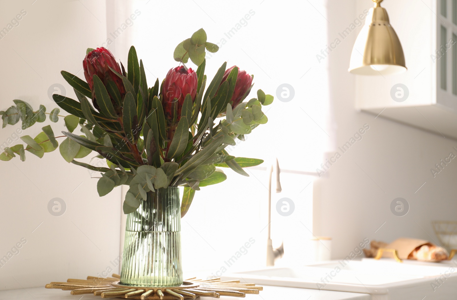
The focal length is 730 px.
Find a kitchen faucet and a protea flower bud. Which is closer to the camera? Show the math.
Kitchen faucet: at (269, 245), depth ≈ 254.7 cm
Protea flower bud: at (102, 70), depth ≈ 155.0 cm
Depths: 155.0 < 254.7
Closer to the camera: protea flower bud
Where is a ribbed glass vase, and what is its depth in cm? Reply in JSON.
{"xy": [153, 241], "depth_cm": 161.7}
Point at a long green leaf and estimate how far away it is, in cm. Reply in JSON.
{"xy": [77, 108], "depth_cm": 161.3}
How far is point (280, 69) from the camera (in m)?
2.820
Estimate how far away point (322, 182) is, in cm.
304.9
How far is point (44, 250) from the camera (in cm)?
183.9
